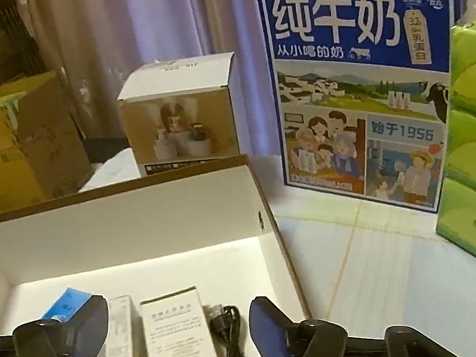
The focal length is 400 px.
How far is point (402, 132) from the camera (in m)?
0.400
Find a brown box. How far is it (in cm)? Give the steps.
Position in the image: (175, 107)
Edges: (122, 123), (231, 107)
Size in pixels = sqrt((231 - 122)^2 + (123 - 107)^2) = 110 px
Actual size: about 13.0 cm
Depth = focal length * actual size / size in pixels = 400 * 13.0 / 110 = 47.3 cm
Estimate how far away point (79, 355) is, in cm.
10.1
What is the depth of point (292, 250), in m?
0.453
